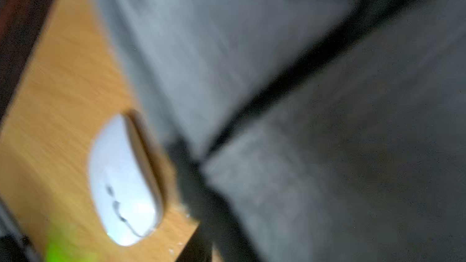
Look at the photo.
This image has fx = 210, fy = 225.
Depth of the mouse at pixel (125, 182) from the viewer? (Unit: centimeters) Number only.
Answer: 17.1
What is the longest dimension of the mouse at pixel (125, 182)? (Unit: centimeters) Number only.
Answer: 10.7
